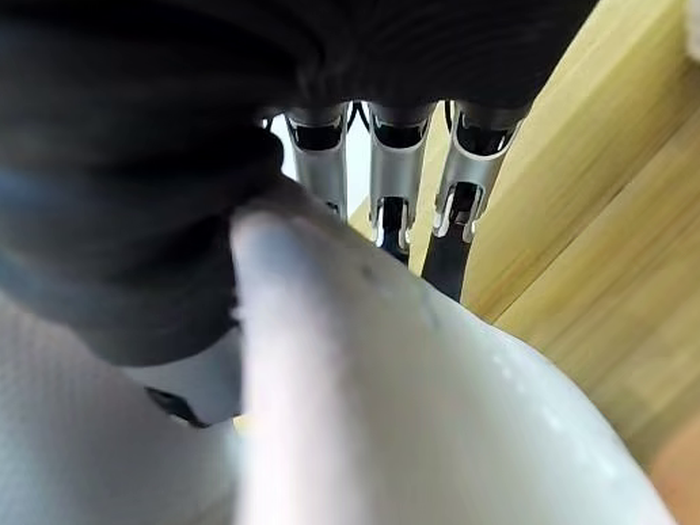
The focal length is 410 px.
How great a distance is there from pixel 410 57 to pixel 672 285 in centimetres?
10.6

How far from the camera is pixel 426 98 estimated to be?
73mm

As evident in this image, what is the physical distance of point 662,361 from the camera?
0.103 metres

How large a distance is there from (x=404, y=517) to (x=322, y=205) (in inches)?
1.83

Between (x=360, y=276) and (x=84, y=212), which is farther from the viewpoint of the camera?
(x=360, y=276)

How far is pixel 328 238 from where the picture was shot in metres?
0.066

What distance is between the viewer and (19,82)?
0.038 m

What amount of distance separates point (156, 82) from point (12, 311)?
3.9 cm

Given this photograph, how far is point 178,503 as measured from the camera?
6.5 cm

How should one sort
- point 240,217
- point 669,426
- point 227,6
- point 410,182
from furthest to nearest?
point 410,182, point 669,426, point 240,217, point 227,6

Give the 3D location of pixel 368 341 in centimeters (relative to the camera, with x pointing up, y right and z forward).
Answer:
(-1.2, 0.3, 6.0)

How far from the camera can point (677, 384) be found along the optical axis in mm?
96

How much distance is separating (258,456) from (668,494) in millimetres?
89

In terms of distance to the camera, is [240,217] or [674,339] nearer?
[240,217]

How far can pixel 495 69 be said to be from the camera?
65 mm

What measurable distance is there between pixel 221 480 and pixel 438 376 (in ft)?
0.133

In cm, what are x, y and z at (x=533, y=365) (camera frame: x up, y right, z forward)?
(-2.2, 3.9, 8.5)

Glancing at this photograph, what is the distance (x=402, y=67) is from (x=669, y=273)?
107 millimetres

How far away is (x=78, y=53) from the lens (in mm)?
38

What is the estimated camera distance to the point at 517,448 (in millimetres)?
60

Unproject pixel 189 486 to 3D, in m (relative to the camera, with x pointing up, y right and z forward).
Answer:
(-0.036, -0.026, 0.066)

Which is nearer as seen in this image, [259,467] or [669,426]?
[259,467]

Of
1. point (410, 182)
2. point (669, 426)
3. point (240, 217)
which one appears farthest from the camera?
point (410, 182)
